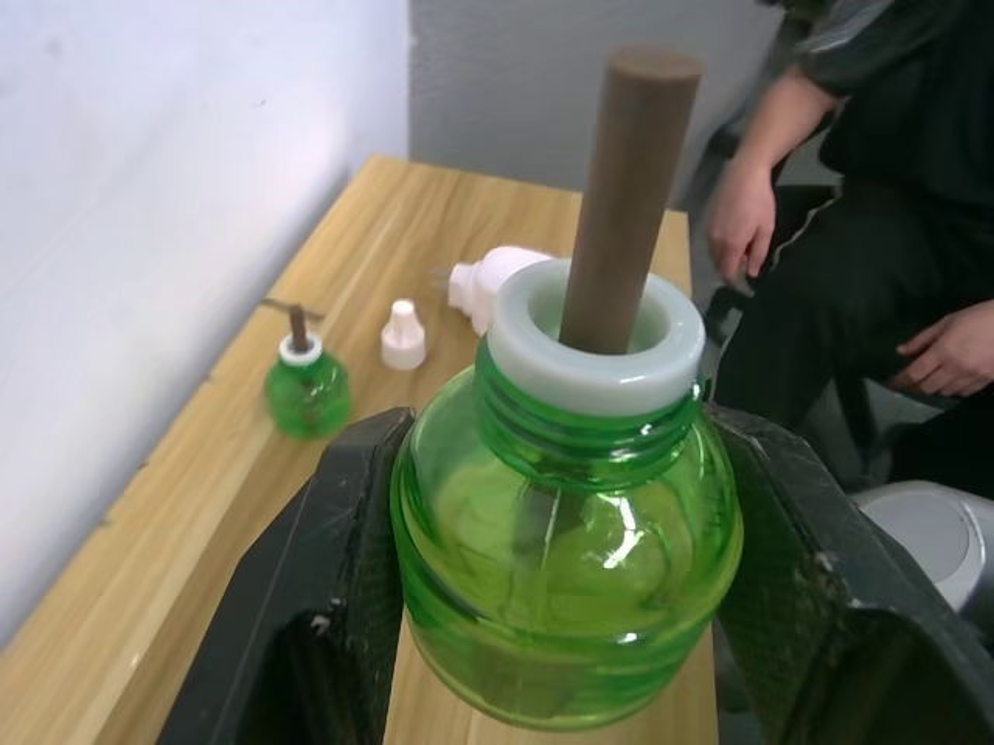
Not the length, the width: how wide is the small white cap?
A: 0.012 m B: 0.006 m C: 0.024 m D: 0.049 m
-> C
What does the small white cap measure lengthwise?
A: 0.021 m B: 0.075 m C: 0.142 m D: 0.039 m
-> D
